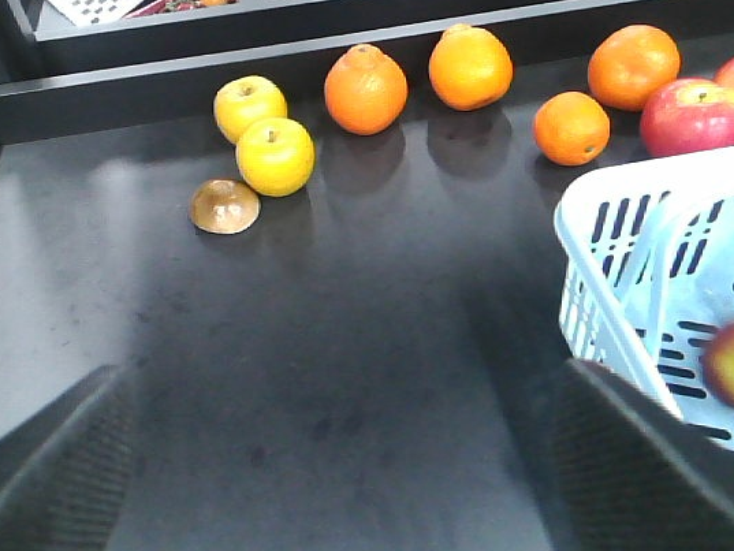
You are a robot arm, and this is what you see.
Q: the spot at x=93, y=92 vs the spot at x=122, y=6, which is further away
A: The spot at x=122, y=6
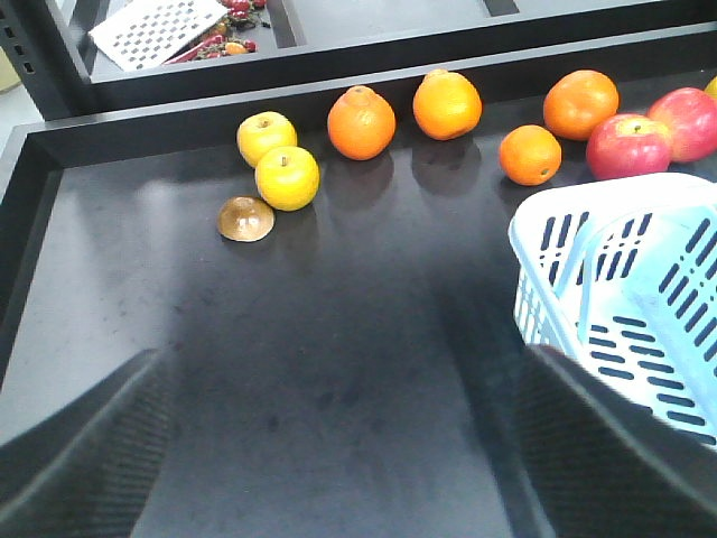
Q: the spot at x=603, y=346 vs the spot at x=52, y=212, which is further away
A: The spot at x=52, y=212
